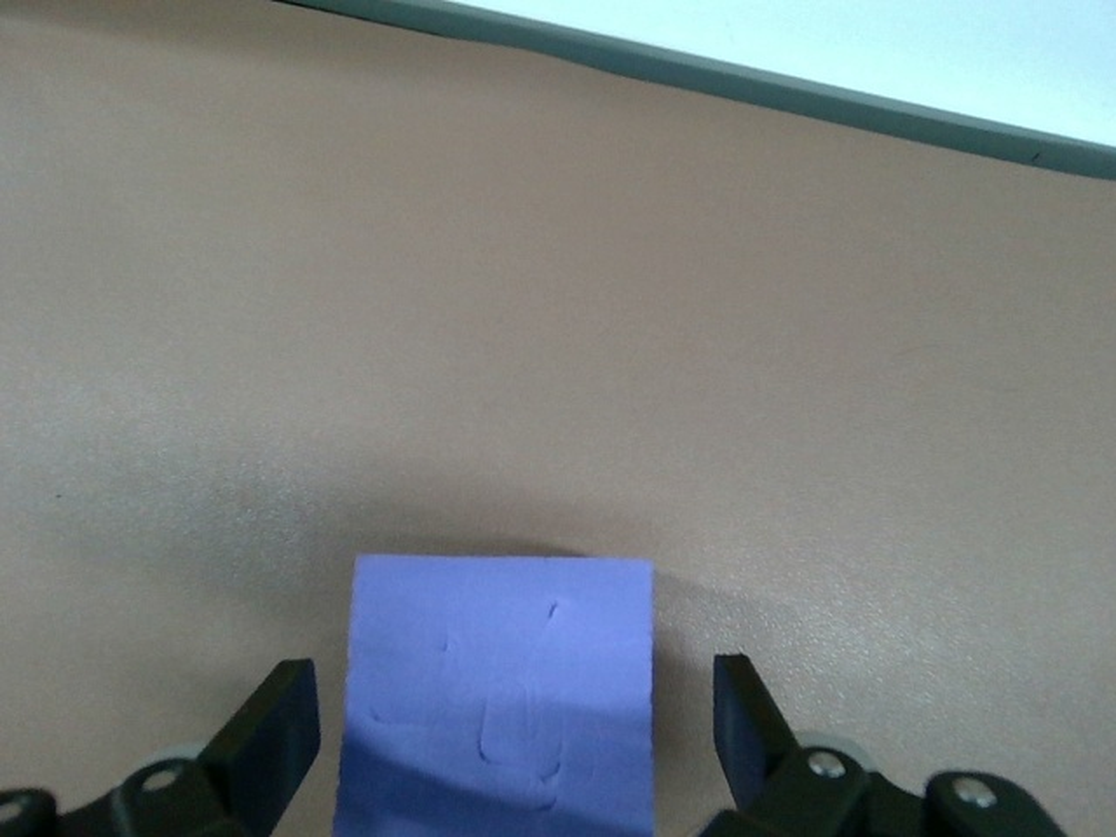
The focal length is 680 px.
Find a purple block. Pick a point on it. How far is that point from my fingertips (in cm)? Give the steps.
Where the fingertips would meet: at (517, 666), depth ≈ 16.4 cm
Purple block: at (503, 672), depth ≈ 13.2 cm
Forward = object depth − fingertip depth = 13.2 − 16.4 = -3.2 cm
Right of the fingertips ≈ -0.1 cm
Down from the fingertips ≈ -1.0 cm
Distance = √(forward² + right² + down²) = √((-3.2)² + (-0.1)² + (-1.0)²) = 3.4 cm
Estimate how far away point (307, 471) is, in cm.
20.7
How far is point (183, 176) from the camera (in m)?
0.234
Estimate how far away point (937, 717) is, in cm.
18.2
